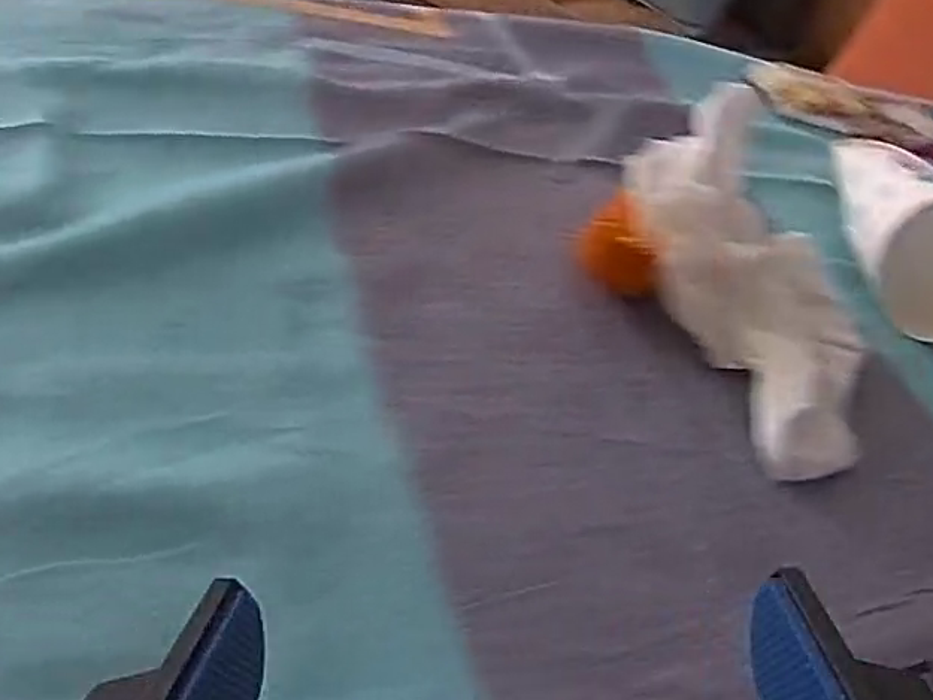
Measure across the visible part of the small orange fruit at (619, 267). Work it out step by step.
True span ≈ 2.8 cm
Edge pixels: (597, 211), (633, 300)
Span in pixels = √((633 − 597)² + (300 − 211)²) = 96 px
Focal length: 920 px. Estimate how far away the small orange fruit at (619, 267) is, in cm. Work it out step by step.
Distance = focal length × true span / span in pixels = 920 × 2.8 / 96 = 26.8 cm
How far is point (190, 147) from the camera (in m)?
0.263
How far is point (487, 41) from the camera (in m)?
0.383
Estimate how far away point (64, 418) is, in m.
0.178
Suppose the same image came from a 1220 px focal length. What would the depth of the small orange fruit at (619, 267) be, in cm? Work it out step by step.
Distance = focal length × true span / span in pixels = 1220 × 2.8 / 96 = 35.6 cm
